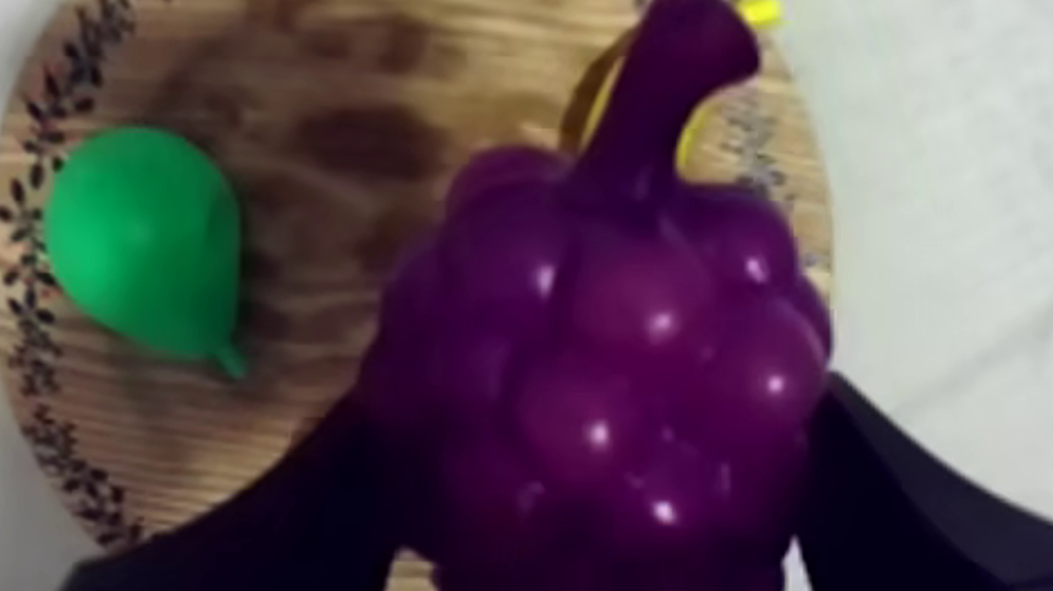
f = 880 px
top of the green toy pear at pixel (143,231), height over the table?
6.3 cm.
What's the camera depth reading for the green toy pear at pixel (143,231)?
23.3 cm.
